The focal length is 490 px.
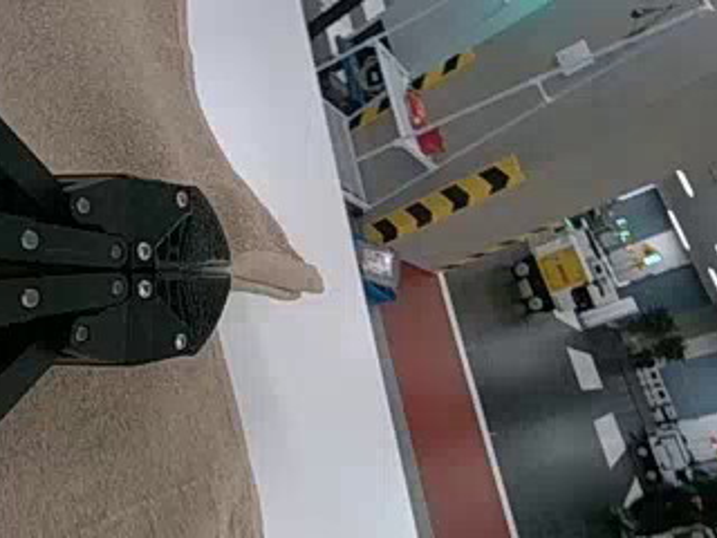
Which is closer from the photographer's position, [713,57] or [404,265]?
[713,57]

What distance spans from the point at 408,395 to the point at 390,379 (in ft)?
0.559

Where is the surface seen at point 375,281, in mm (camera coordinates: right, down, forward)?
(75, 53, 2102)

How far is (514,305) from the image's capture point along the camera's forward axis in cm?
468.0

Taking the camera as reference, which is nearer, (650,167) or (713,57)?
(713,57)

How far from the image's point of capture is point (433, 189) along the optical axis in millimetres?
2195

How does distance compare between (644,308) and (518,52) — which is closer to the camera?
(518,52)

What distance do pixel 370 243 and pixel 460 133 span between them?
2.114ft

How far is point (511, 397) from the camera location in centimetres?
361.8

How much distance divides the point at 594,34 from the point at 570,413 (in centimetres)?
406.6

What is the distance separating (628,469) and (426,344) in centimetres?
545.4

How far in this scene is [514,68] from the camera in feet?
6.869

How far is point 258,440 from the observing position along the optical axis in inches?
11.94

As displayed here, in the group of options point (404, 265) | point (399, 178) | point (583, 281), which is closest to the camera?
point (399, 178)

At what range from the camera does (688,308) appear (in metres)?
10.909

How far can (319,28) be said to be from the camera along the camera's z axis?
2.125 m

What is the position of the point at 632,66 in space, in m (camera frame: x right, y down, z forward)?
(1.063, -0.787, 1.798)

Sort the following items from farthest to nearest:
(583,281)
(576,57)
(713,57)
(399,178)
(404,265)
(583,281), (404,265), (399,178), (576,57), (713,57)

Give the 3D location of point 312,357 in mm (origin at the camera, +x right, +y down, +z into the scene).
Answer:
(-34, 67, 374)

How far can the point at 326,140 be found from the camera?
524mm

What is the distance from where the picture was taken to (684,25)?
5.653ft

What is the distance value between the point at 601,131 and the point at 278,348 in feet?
6.219

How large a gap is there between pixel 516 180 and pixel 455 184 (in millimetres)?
264
